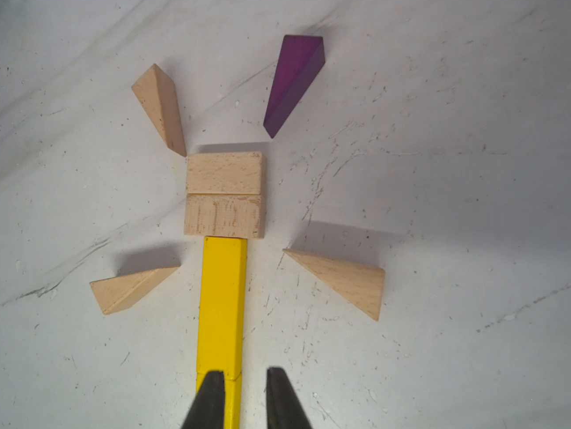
What lateral offset do the fingertips have to make up to be aligned with the purple wedge at x=294, y=83 (m)? Use signs: + is right. +0.034
What lateral offset do the fingertips have to make up to be aligned with the pinwheel at x=225, y=173 (m)? Use signs: + is right. -0.014
What lateral offset do the fingertips have to make up to be aligned with the yellow stem at x=221, y=306 (m)? Count right as positive. -0.017
How far does the TCP still need to travel forward to reach the level of the yellow stem at x=221, y=306 (m)? 0.106
Along the tool's pointing axis, how far past the tip is the purple wedge at x=294, y=83 (m)? 0.163
Gripper frame: the pinwheel at x=225, y=173's up/down offset from the tool axis (m)? Use signs: + is up. +0.017
